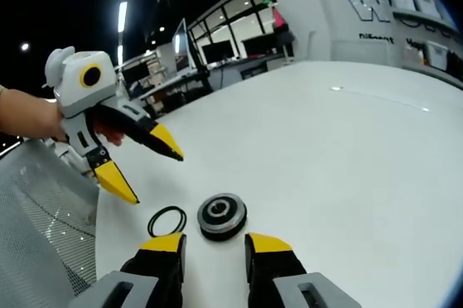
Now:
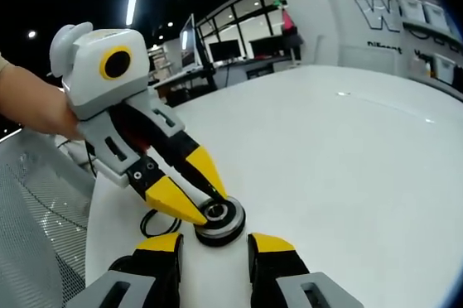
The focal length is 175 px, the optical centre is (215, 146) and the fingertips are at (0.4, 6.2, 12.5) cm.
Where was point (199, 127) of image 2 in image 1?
[196, 129]
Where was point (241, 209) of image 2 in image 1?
[242, 205]
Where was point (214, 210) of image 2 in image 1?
[217, 207]
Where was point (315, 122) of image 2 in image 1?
[311, 119]
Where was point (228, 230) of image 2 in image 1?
[231, 225]
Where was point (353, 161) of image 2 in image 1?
[349, 155]
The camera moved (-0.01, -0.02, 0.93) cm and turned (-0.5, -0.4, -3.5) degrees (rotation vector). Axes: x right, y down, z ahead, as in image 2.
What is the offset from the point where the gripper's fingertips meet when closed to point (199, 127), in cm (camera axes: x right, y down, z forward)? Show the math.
Same point in image 1: (196, 129)
Lens distortion: small
Without the rotation = (196, 129) rotated by (0.5, 0.4, 3.5) degrees = (198, 126)
Parallax in x = 198 - 199 = -1 px, too small to triangulate
Estimated depth ≈ 36.2 cm
Right of the camera ≈ -3.5 cm
Down from the camera ≈ -4.1 cm
Offset = (right, down, depth) - fingertips = (-3.5, -4.1, 36.2) - (0.4, 6.2, 12.5) = (-3.9, -10.3, 23.7) cm
Between the fingers? no
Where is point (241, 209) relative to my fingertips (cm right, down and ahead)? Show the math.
Same point in image 1: (242, 205)
Lens distortion: small
Without the rotation = (242, 205) rotated by (0.5, 0.4, 3.5) degrees = (240, 205)
Parallax in y = 205 - 209 = -4 px, too small to triangulate
Estimated depth ≈ 13.3 cm
Right of the camera ≈ 2.1 cm
Down from the camera ≈ 5.1 cm
Offset = (right, down, depth) - fingertips = (2.1, 5.1, 13.3) - (0.4, 6.2, 12.5) = (1.7, -1.1, 0.8) cm
Between the fingers? maybe
